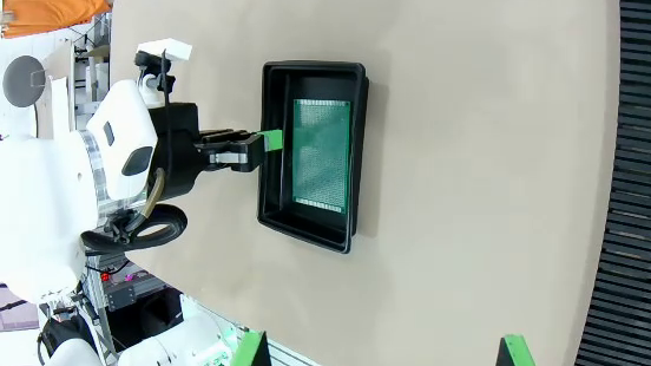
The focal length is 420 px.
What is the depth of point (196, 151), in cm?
35.5
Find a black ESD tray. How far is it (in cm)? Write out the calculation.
Position in the image: (289, 82)
Opposite edges: (308, 241), (316, 61)
Size in pixels = sqrt((316 - 308)^2 + (241 - 61)^2) = 180 px
True size: about 18.9 cm
Distance = focal length * true size / size in pixels = 420 * 18.9 / 180 = 44.1 cm
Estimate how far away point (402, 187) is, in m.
0.406
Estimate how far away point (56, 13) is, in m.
1.701
